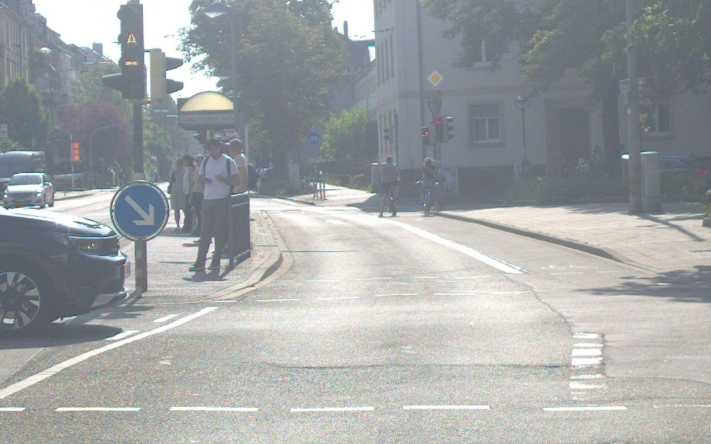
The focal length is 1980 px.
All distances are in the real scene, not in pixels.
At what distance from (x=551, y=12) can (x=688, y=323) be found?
173 ft

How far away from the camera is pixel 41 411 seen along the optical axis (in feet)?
39.1

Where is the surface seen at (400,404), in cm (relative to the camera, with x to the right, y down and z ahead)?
(28, 112, 1224)

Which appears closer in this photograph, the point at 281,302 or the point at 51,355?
the point at 51,355

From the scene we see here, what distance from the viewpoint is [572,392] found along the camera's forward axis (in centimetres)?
1274

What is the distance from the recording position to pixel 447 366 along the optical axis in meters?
14.4

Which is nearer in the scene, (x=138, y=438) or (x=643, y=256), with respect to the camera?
(x=138, y=438)

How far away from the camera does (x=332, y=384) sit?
13381 mm

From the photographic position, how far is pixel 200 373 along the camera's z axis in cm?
1404

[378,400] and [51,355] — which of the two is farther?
[51,355]

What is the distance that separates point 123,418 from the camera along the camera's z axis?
455 inches

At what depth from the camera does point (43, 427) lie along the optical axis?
11142 millimetres

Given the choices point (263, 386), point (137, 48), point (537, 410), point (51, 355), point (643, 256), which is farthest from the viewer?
point (643, 256)

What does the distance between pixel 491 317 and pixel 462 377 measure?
17.5 feet

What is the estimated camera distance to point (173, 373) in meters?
14.0

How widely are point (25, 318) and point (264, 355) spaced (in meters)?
2.82

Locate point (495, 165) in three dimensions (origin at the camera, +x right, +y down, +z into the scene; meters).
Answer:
(5.47, -2.16, 77.41)

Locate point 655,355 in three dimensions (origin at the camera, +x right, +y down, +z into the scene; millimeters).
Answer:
(2272, 1001, 15029)

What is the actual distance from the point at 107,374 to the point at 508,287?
10501mm

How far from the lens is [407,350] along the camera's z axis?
1536 cm

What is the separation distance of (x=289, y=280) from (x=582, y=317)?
7332 mm

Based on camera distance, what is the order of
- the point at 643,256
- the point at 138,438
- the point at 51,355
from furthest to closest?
the point at 643,256 > the point at 51,355 > the point at 138,438

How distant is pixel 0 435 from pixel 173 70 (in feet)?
39.5
